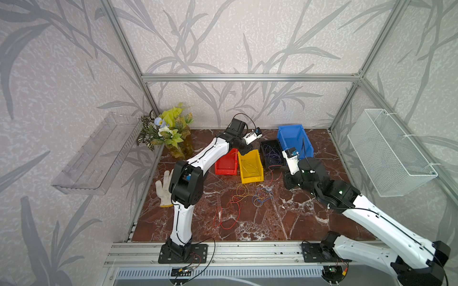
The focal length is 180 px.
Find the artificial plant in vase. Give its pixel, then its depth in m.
(170, 128), 0.902 m
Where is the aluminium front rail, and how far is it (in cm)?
(131, 253), 76.8 cm
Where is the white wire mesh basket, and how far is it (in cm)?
(393, 168), 63.2 cm
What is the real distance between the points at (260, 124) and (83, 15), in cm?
98.9
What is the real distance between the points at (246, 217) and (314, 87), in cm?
83.2
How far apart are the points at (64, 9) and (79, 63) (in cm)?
15.9
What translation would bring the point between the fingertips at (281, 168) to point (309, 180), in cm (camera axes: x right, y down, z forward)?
4.0, 0.7, -20.1
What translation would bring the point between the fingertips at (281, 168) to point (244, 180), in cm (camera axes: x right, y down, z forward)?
-14.8, 9.6, 21.0
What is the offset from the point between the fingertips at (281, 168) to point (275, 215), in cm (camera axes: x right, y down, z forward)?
0.4, 24.9, 12.9
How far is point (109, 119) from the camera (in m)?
0.762
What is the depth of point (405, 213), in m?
0.729
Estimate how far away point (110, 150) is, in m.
0.776
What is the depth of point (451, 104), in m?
0.577
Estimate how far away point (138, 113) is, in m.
0.983
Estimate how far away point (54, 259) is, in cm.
54.0
